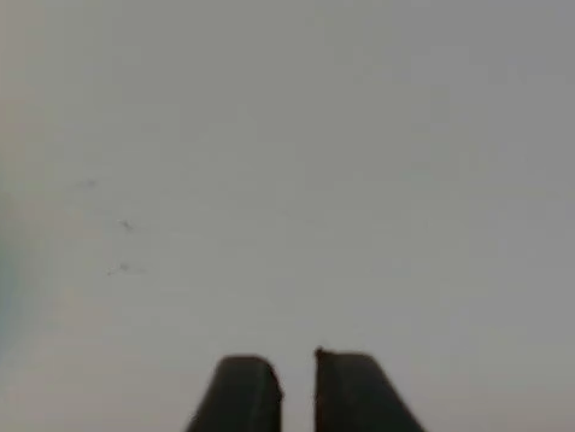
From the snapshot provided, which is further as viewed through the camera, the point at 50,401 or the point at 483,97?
the point at 483,97

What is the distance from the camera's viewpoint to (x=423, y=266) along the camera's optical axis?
370 millimetres

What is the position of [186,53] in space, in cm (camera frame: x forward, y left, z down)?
(48.1, 4.5, -7.2)

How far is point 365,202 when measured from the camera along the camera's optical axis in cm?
39.8

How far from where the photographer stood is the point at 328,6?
1.684 feet

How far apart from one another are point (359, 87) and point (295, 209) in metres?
0.087

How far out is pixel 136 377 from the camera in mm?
332

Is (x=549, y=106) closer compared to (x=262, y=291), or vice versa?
(x=262, y=291)

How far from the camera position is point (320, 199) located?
0.399 metres

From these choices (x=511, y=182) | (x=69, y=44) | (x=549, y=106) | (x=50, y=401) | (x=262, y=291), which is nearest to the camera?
(x=50, y=401)

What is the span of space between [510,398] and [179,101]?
19.3cm

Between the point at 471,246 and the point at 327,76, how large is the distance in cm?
12.0

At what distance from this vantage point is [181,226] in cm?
38.6

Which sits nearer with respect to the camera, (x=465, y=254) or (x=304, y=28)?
(x=465, y=254)

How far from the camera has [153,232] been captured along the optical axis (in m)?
0.384

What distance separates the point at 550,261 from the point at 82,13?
0.840ft

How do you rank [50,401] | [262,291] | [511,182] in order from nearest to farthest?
[50,401] < [262,291] < [511,182]

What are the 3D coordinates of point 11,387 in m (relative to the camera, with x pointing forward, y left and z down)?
(0.329, 0.083, 0.051)

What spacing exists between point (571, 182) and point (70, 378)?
196 mm

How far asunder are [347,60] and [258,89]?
0.045m

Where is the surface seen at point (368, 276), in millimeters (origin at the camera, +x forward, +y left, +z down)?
(367, -27, 20)

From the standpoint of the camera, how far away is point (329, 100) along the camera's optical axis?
0.450 m

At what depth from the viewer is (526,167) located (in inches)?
16.28
